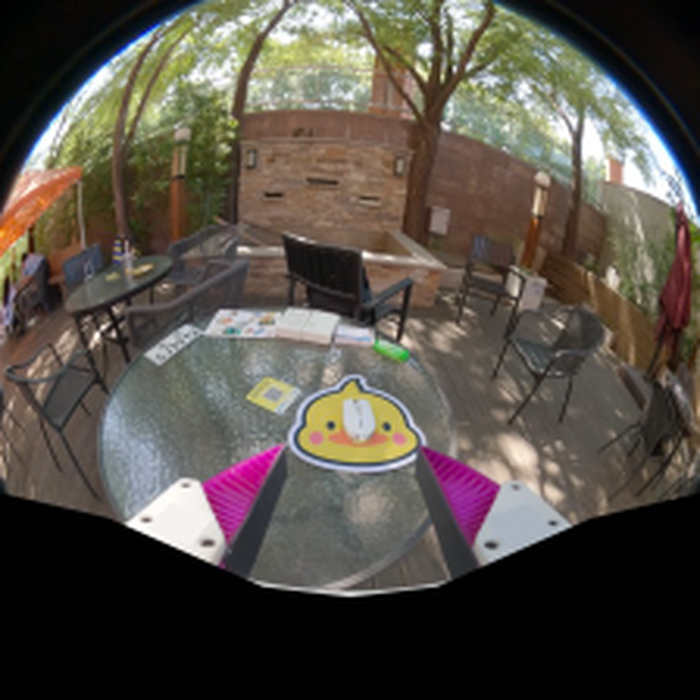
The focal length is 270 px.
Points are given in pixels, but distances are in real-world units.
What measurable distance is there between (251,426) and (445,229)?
467.2 centimetres

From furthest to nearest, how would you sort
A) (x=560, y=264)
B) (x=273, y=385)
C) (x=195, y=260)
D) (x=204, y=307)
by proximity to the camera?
(x=560, y=264)
(x=195, y=260)
(x=204, y=307)
(x=273, y=385)

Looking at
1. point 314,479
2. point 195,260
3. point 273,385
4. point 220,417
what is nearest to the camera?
point 314,479

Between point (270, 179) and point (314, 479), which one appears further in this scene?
point (270, 179)

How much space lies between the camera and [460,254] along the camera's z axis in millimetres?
4384

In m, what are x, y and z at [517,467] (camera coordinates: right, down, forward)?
(0.918, 0.650, 1.190)

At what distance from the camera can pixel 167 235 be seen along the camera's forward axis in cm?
364.0

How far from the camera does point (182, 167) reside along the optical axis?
7.720ft

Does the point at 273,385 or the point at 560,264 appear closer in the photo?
the point at 273,385

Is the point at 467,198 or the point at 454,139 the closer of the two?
the point at 454,139

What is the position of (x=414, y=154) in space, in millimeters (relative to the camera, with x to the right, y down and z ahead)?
(972, -2973, 3311)

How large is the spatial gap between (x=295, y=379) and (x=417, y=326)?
1.971 metres

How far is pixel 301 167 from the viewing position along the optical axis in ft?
10.982

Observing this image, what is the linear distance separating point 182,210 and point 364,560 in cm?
403.1

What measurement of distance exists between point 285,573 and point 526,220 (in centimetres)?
595.0

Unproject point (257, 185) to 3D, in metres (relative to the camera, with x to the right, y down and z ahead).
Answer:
(-1.403, -2.471, 3.430)

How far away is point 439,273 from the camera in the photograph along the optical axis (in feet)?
8.565

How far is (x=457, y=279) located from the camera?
131.65 inches

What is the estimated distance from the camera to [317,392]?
55.7 cm

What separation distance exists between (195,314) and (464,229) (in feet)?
15.383

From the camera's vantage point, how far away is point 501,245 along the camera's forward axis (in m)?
2.401

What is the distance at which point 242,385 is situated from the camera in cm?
54.5

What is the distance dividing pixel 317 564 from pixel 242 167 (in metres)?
4.516
